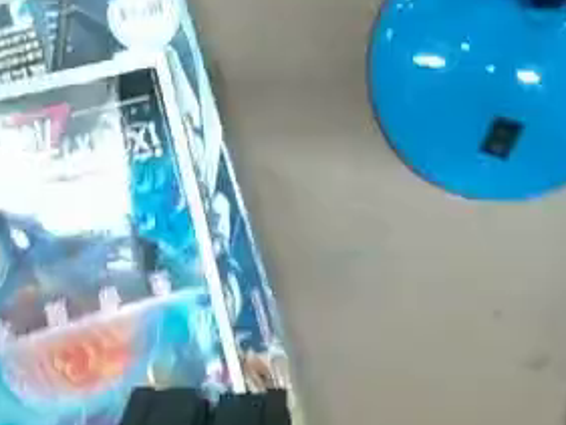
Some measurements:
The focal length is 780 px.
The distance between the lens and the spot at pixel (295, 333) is 426 mm.
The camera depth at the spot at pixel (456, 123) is 403 mm.
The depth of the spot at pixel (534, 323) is 434 mm.
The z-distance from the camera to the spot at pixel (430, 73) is 399 mm.
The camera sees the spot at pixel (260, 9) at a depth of 400 mm.
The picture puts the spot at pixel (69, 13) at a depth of 387 mm.
